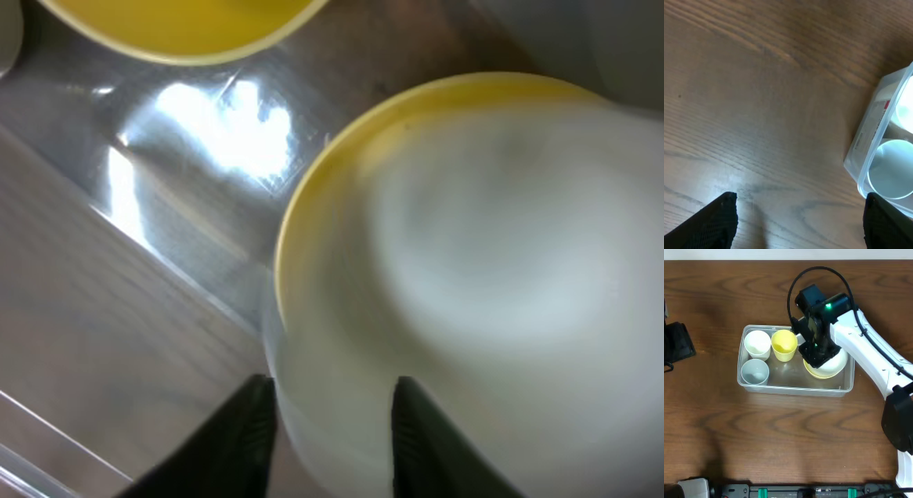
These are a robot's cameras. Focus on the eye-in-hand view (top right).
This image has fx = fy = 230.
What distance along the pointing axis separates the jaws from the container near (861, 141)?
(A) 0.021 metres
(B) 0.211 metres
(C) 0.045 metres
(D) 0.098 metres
(B)
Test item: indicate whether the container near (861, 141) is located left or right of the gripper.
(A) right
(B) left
(A)
